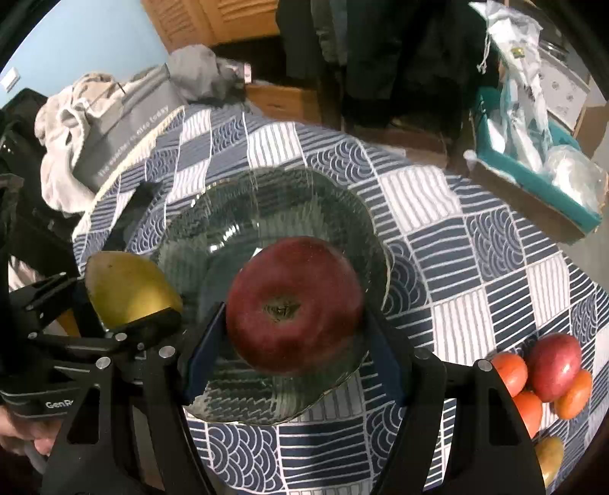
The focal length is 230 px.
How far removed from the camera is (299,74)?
46.7 cm

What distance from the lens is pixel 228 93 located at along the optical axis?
2.300ft

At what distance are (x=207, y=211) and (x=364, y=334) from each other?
0.240 metres

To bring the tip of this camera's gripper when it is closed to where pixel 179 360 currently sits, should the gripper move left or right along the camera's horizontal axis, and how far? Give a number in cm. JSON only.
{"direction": "left", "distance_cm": 4.2}

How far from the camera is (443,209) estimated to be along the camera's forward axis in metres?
0.201

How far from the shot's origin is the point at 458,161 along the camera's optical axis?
396 mm

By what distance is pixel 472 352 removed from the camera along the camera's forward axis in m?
0.153

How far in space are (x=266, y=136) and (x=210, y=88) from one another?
0.506 metres

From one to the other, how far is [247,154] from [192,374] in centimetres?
30.0

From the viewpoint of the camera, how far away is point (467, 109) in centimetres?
35.0

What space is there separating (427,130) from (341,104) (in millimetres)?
306

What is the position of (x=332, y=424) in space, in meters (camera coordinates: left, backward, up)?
(-0.029, -0.144, -0.139)

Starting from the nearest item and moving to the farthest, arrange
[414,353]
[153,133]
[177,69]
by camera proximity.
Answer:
[414,353], [153,133], [177,69]

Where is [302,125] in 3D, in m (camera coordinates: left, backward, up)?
(-0.011, -0.304, 0.171)

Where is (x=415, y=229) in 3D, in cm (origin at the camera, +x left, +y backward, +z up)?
(-11.6, -20.4, 1.6)

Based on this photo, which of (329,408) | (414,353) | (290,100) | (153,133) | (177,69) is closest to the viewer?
(414,353)

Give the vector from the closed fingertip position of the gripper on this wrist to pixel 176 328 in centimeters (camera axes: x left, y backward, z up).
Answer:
(7.9, -0.5, -1.7)

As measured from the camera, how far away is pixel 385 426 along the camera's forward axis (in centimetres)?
14.0

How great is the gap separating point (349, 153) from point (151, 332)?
0.268 meters

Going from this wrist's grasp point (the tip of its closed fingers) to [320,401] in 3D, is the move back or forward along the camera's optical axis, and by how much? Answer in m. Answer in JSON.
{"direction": "forward", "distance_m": 0.027}

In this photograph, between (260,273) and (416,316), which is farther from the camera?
(416,316)

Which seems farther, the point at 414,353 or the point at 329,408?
the point at 329,408

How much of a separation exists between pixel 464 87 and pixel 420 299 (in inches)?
18.40

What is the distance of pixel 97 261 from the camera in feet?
0.385

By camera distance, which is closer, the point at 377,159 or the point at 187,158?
the point at 377,159

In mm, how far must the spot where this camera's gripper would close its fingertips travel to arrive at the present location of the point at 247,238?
152

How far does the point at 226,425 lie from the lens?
163 mm
